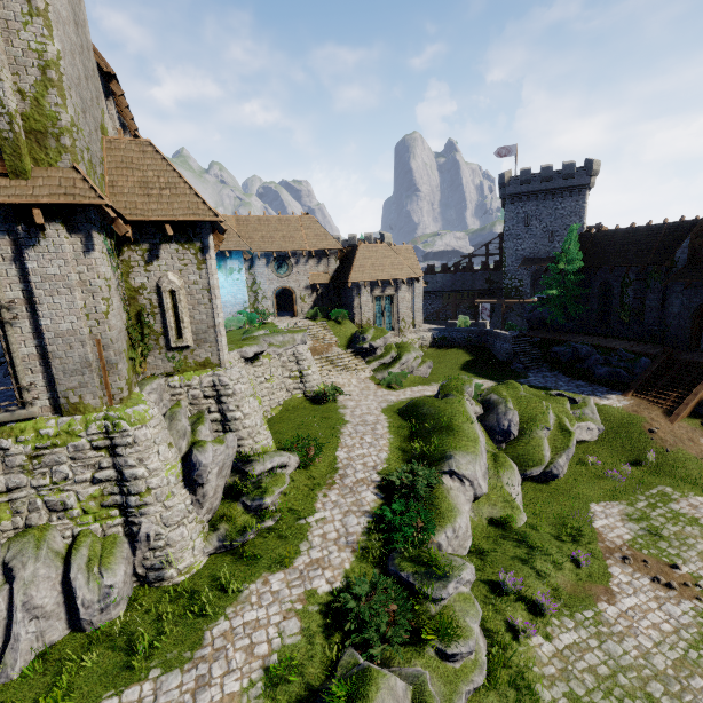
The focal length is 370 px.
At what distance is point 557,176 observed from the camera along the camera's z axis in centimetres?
4716

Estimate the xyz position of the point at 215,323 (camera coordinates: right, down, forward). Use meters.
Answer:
(-5.34, -1.11, 14.51)

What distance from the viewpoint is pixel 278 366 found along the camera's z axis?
2199 centimetres

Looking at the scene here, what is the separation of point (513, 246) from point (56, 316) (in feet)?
175

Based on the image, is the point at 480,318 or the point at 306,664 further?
the point at 480,318

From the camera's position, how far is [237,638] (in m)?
9.10

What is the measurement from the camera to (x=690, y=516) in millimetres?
15076

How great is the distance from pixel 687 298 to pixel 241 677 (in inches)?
1268

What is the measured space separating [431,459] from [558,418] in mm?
9650

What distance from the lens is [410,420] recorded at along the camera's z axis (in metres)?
19.1

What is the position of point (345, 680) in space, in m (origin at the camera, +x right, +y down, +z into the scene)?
(-0.13, 7.13, 7.98)

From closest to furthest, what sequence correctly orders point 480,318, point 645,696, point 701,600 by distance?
point 645,696
point 701,600
point 480,318

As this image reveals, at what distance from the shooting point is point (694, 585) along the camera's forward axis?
39.4 ft

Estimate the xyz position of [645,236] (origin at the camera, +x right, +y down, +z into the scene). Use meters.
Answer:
(24.33, -9.53, 29.95)

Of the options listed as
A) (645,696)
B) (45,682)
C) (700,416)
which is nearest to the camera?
(45,682)

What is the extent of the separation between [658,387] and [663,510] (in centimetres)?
1017

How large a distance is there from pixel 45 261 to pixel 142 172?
5.57 metres

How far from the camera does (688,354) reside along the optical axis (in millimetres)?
24172

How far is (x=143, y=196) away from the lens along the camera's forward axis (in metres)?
13.0

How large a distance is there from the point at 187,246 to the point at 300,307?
20298 millimetres

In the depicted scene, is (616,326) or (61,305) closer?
(61,305)

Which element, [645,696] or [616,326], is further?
[616,326]

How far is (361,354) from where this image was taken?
29.1 meters
